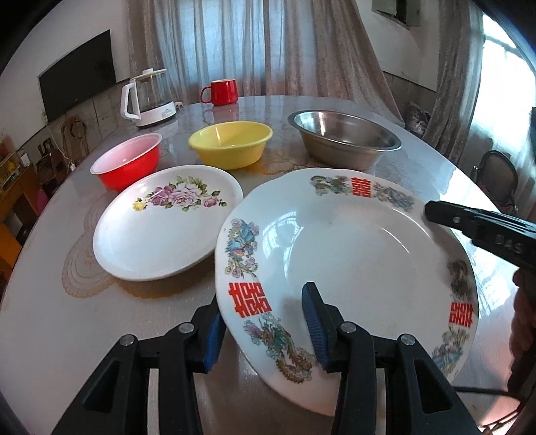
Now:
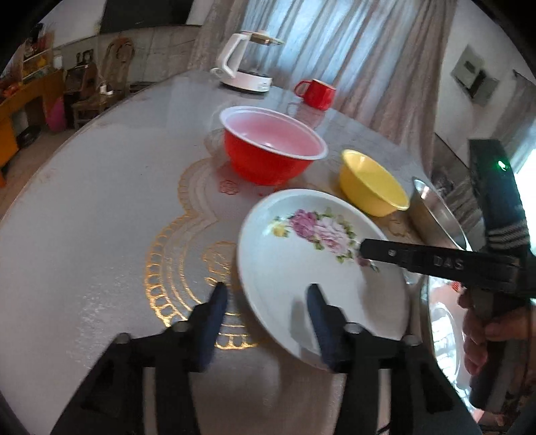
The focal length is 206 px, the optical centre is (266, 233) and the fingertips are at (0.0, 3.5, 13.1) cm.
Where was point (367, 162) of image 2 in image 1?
[227, 126]
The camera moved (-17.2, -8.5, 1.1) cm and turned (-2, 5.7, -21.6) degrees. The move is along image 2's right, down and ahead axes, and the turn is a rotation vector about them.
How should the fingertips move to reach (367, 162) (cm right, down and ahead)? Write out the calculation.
Match in image 1: (227, 126)
Lens distortion: too large to triangulate
Estimated depth ~ 27.7 cm
Right of the camera ~ 15.6 cm
Down from the camera ~ -10.9 cm
Offset = (right, down, depth) - fingertips = (15.6, -10.9, 27.7) - (0.0, 3.5, 13.1) = (15.6, -14.4, 14.6) cm
Would closing now pinch that exact spot? no
